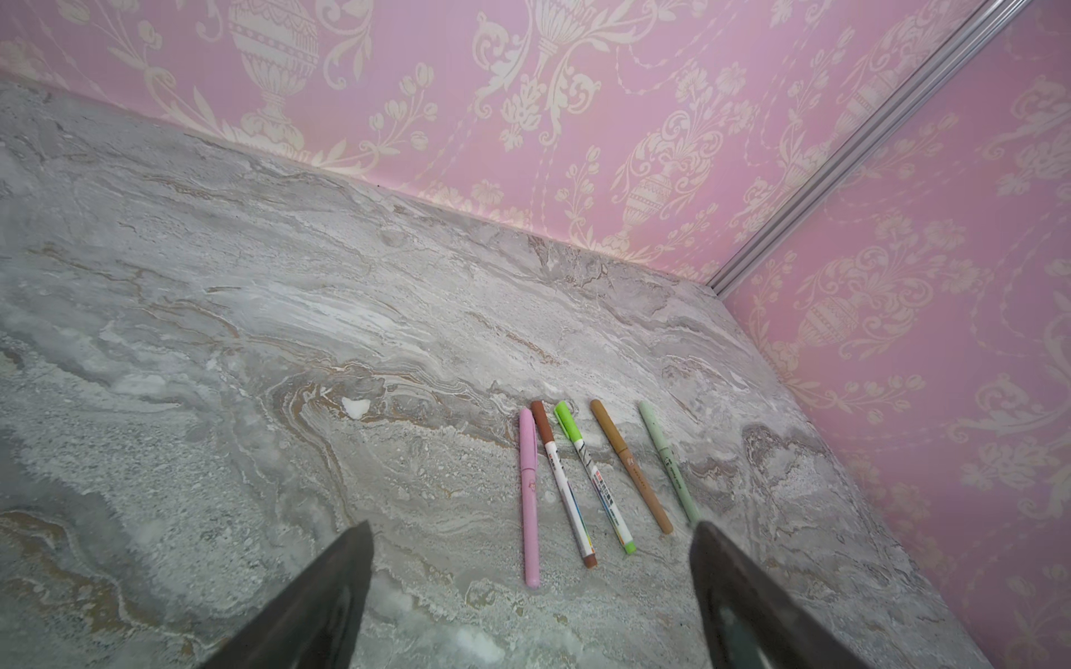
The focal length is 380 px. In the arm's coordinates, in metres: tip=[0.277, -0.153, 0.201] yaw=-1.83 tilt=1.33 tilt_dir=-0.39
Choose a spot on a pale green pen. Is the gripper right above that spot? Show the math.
Pale green pen: pixel (645, 405)
Going straight down, the gripper lands at: (371, 667)
Offset right in the image ≈ 0.249 m
Offset up in the image ≈ 0.241 m
Image right, in the arm's axes = (cos(yaw), sin(yaw)) = (cos(-1.83), sin(-1.83)) = (-0.256, -0.967)
Image up, in the arm's axes = (-sin(yaw), cos(yaw)) = (0.967, -0.256)
Move = offset right × image right + offset up × image up = 0.249 × (-0.256, -0.967) + 0.241 × (0.967, -0.256) = (0.169, -0.302) m
Goal = tip + move = (0.277, -0.153) + (0.169, -0.302) = (0.446, -0.455) m
Length of the move = √(0.169² + (-0.302)²) = 0.346 m
Lined up (within 0.02 m)? 0.346 ≥ 0.02, so no
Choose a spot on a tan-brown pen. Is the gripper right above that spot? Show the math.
Tan-brown pen: pixel (608, 426)
Going straight down, the gripper lands at: (371, 667)
Offset right in the image ≈ 0.185 m
Offset up in the image ≈ 0.195 m
Image right, in the arm's axes = (cos(yaw), sin(yaw)) = (cos(-1.83), sin(-1.83)) = (-0.256, -0.967)
Image up, in the arm's axes = (-sin(yaw), cos(yaw)) = (0.967, -0.256)
Move = offset right × image right + offset up × image up = 0.185 × (-0.256, -0.967) + 0.195 × (0.967, -0.256) = (0.141, -0.229) m
Goal = tip + move = (0.277, -0.153) + (0.141, -0.229) = (0.418, -0.382) m
Length of the move = √(0.141² + (-0.229)²) = 0.269 m
Lined up (within 0.02 m)? 0.269 ≥ 0.02, so no
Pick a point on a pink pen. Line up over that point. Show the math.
Pink pen: pixel (526, 414)
Going straight down, the gripper lands at: (371, 667)
Offset right in the image ≈ 0.088 m
Offset up in the image ≈ 0.179 m
Image right, in the arm's axes = (cos(yaw), sin(yaw)) = (cos(-1.83), sin(-1.83)) = (-0.256, -0.967)
Image up, in the arm's axes = (-sin(yaw), cos(yaw)) = (0.967, -0.256)
Move = offset right × image right + offset up × image up = 0.088 × (-0.256, -0.967) + 0.179 × (0.967, -0.256) = (0.151, -0.131) m
Goal = tip + move = (0.277, -0.153) + (0.151, -0.131) = (0.428, -0.284) m
Length of the move = √(0.151² + (-0.131)²) = 0.200 m
Lined up before moving (within 0.02 m)? 0.200 ≥ 0.02, so no
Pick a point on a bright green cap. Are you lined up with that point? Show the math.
Bright green cap: pixel (563, 414)
Going straight down, the gripper lands at: (371, 667)
Offset right in the image ≈ 0.131 m
Offset up in the image ≈ 0.193 m
Image right, in the arm's axes = (cos(yaw), sin(yaw)) = (cos(-1.83), sin(-1.83)) = (-0.256, -0.967)
Image up, in the arm's axes = (-sin(yaw), cos(yaw)) = (0.967, -0.256)
Move = offset right × image right + offset up × image up = 0.131 × (-0.256, -0.967) + 0.193 × (0.967, -0.256) = (0.153, -0.176) m
Goal = tip + move = (0.277, -0.153) + (0.153, -0.176) = (0.430, -0.329) m
Length of the move = √(0.153² + (-0.176)²) = 0.233 m
Lined up (within 0.02 m)? 0.233 ≥ 0.02, so no
